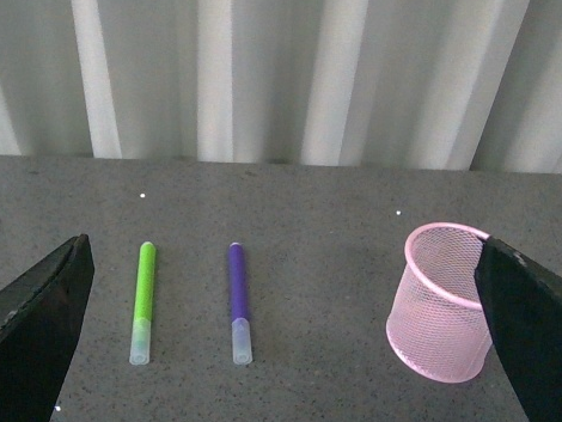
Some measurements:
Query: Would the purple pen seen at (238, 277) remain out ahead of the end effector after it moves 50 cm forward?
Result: no
